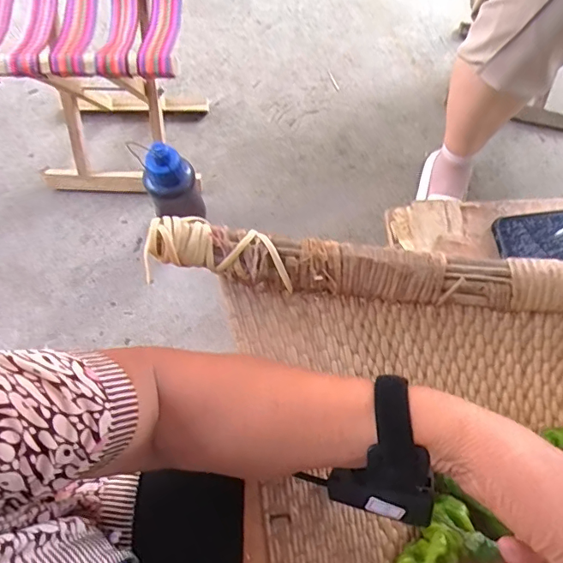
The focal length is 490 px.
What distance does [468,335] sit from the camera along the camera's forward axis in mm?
393

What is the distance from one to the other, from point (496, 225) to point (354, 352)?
0.20 metres

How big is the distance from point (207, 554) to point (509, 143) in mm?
984

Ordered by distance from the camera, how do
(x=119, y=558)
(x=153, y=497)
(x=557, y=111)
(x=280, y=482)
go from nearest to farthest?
1. (x=119, y=558)
2. (x=280, y=482)
3. (x=153, y=497)
4. (x=557, y=111)

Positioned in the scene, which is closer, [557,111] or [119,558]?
[119,558]

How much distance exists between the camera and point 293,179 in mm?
990

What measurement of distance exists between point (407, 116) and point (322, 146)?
0.694ft

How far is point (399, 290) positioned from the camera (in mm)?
374

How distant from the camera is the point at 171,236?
34.6 centimetres

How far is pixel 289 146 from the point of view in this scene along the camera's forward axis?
1.01 meters

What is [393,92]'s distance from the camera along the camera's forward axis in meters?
1.08

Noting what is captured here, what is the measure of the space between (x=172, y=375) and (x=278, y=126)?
805 mm

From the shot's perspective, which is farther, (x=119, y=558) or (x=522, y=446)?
(x=119, y=558)

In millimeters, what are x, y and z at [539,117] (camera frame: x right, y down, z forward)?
(565, -358, 1060)

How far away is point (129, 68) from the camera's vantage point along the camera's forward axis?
0.67 meters

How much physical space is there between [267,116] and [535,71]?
51.9cm

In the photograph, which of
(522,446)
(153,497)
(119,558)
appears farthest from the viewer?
(153,497)

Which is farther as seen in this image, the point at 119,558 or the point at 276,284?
the point at 276,284

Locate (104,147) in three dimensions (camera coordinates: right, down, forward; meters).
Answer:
(-0.352, -0.266, 0.991)

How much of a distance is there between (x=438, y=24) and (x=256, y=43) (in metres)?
0.43

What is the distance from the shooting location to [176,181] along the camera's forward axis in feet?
2.50

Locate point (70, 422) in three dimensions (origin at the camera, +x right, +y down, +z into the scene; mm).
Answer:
(-111, 75, 258)

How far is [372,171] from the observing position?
100.3 cm
